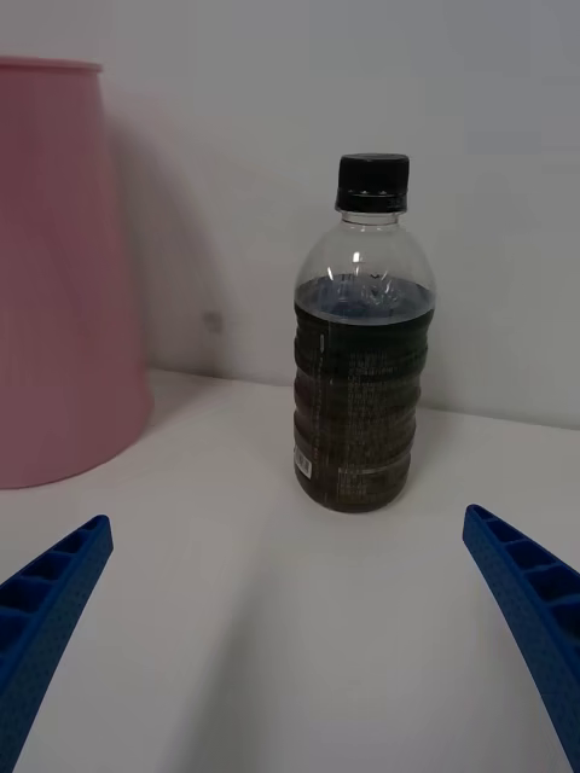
Query: The bottle at (365, 307): how wide? Round it.
Result: Roughly 6 centimetres.
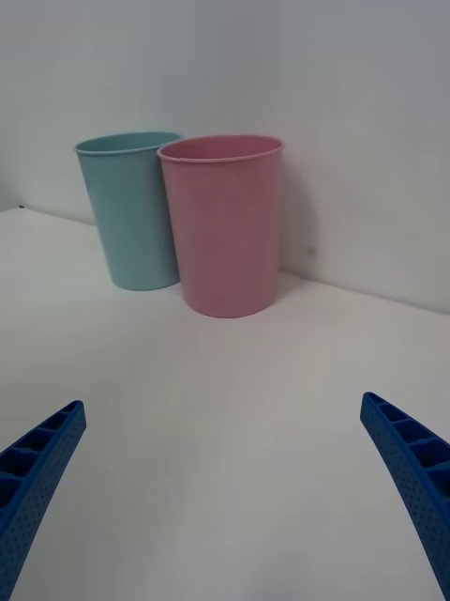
Query: The pink bin at (224, 209): how wide? Round it.
Result: Roughly 15 centimetres.
